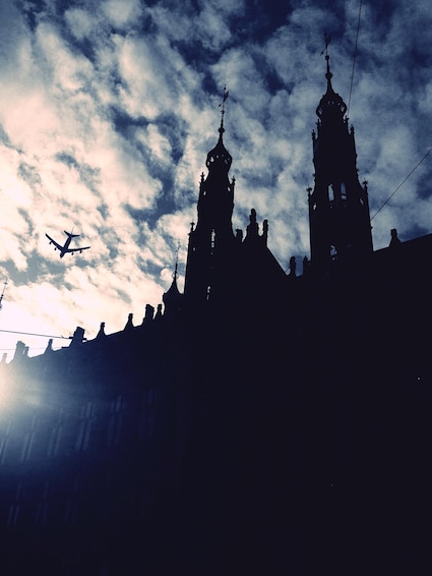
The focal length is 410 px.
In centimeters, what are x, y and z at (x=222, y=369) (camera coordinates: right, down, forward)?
(29, 373, 1899)

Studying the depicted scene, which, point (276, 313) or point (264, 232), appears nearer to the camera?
point (276, 313)

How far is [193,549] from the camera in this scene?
15889 mm

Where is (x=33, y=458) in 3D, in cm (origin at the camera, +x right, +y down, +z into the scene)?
(-1059, 987, 2443)

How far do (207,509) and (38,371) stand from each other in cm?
1606

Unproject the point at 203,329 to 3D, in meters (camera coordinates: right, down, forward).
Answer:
(-0.60, 2.04, 20.64)

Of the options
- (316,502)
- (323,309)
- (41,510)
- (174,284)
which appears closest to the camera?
(316,502)

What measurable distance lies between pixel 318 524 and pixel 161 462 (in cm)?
727

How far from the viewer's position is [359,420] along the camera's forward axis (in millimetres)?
14584

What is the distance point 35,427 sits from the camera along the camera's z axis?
1012 inches

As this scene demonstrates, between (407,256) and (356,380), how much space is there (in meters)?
5.25

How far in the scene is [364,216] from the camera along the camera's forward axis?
101 ft

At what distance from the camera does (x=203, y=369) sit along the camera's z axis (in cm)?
1969

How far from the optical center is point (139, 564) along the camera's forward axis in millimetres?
16986

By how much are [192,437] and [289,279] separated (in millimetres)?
8151

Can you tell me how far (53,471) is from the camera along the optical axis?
22.8 m

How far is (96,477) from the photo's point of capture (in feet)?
67.2

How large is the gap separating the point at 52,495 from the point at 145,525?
23.6ft

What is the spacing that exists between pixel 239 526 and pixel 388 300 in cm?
1019

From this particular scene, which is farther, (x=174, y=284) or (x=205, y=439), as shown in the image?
(x=174, y=284)

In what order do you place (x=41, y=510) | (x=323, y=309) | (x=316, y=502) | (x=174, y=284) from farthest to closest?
1. (x=174, y=284)
2. (x=41, y=510)
3. (x=323, y=309)
4. (x=316, y=502)

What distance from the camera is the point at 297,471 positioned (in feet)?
49.5

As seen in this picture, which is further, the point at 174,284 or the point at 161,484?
the point at 174,284
